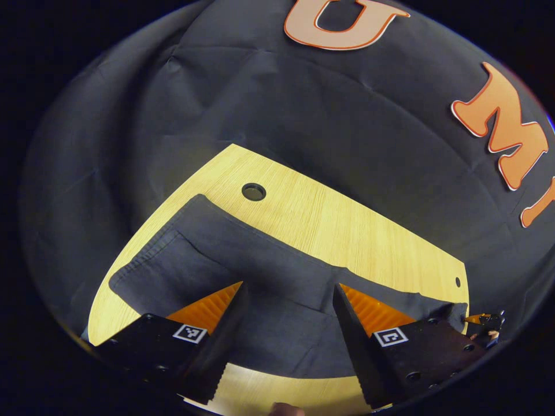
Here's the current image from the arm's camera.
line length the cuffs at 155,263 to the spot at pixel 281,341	24 centimetres
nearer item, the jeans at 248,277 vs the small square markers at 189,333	the small square markers
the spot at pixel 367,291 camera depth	33 centimetres
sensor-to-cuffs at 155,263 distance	24 centimetres
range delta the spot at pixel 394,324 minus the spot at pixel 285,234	-30 centimetres
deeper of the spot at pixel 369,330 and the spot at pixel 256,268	the spot at pixel 256,268
